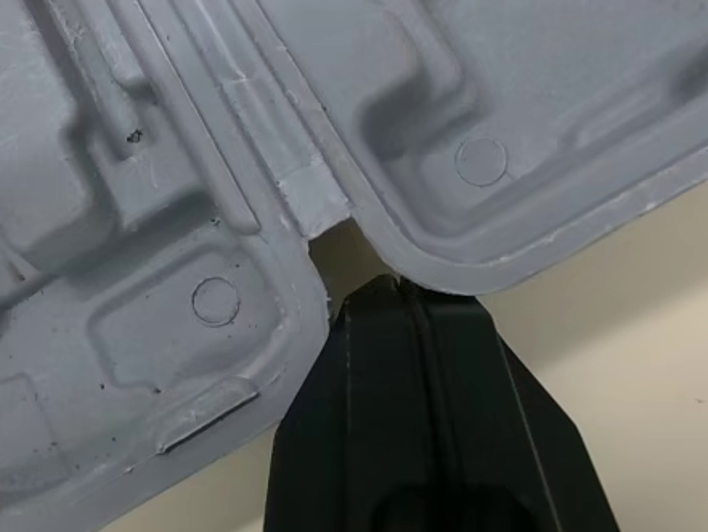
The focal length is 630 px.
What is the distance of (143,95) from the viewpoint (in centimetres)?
10.2

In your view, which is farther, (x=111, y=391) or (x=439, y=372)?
(x=111, y=391)

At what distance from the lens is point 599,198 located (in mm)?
83

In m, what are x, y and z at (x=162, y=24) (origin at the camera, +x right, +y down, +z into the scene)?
(-0.031, -0.039, 0.099)

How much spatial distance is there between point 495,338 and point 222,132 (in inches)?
1.99

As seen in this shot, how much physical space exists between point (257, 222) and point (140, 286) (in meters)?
0.026

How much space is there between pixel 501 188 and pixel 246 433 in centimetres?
5.1

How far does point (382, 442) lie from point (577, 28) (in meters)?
0.075

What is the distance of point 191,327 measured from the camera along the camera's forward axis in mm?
101

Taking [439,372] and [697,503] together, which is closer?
[439,372]

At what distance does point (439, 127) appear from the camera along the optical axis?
0.097 m

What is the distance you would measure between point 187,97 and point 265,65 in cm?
1.3

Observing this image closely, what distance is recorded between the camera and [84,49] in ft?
0.350

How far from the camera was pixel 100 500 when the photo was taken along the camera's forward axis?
3.41 inches

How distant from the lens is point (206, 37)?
0.098 meters

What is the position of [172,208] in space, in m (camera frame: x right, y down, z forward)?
(-0.029, -0.009, 0.101)

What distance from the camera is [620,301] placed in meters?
0.108

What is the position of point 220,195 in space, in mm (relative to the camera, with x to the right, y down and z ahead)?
(-20, -11, 93)

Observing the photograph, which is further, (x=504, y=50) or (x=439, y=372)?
(x=504, y=50)

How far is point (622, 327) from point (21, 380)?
0.102m

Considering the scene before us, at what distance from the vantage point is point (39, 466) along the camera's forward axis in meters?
0.100
